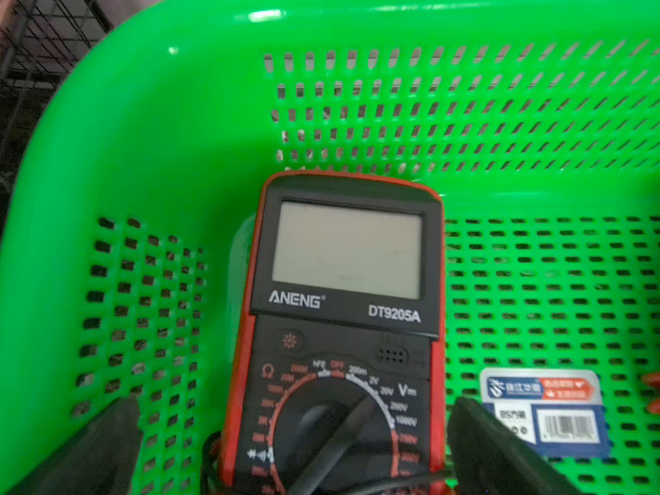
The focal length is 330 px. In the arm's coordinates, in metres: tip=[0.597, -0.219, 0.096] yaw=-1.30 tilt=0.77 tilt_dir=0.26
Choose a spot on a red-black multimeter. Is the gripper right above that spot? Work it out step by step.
Red-black multimeter: at (336, 406)
Where the gripper would land: (291, 396)
Error right in the picture ≈ 0.018 m
Error up in the picture ≈ -0.004 m
Picture right, in the arm's axes = (cos(yaw), sin(yaw)) = (cos(-1.30), sin(-1.30)) = (0.267, -0.964)
Picture up, in the arm's axes = (-sin(yaw), cos(yaw)) = (0.964, 0.267)
Move = error right × picture right + error up × picture up = 0.018 × (0.267, -0.964) + (-0.004) × (0.964, 0.267) = (0.001, -0.018) m
New position = tip + move = (0.597, -0.219) + (0.001, -0.018) = (0.598, -0.237) m
Length of the move = √(0.001² + (-0.018)²) = 0.018 m
Lined up (within 0.02 m)? 0.018 < 0.02, so yes
